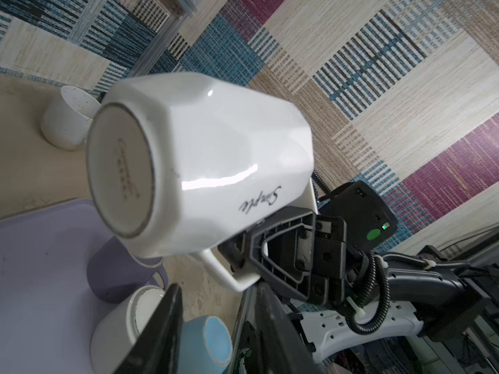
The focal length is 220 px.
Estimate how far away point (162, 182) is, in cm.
7.0
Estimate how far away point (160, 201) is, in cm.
7.2
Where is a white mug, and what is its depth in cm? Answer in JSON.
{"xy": [199, 148], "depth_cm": 7.3}
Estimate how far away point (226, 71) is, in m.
0.697
